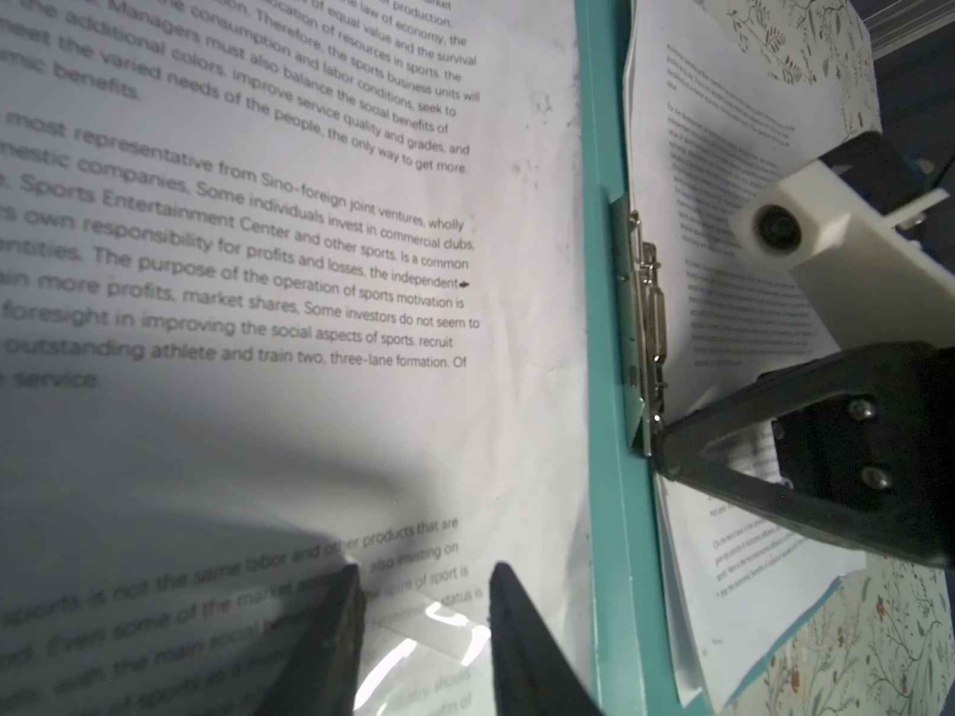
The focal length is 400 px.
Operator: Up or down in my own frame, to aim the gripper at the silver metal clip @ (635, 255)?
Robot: up
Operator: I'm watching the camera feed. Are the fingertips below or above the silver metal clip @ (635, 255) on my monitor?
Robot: below
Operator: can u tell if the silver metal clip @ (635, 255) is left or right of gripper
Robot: right
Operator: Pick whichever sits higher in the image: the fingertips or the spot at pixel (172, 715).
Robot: the fingertips
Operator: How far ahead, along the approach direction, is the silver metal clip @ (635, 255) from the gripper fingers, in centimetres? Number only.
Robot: 9.7
